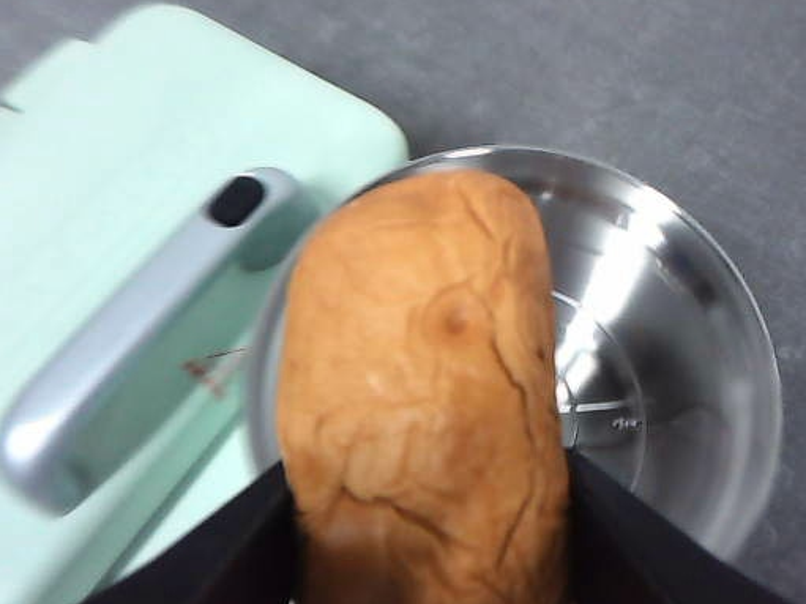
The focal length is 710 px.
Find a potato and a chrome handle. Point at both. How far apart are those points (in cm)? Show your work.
Potato: at (432, 426), depth ≈ 10.2 cm
Chrome handle: at (125, 357), depth ≈ 23.0 cm
Gap in the image plane ≈ 9.8 cm
Depth gap = 23.0 − 10.2 = 12.8 cm
Distance = √(gap in the image plane² + depth gap²) = √(9.8² + 12.8²) = 16.1 cm
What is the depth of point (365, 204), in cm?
12.0
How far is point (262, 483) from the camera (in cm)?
10.8
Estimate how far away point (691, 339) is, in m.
0.23
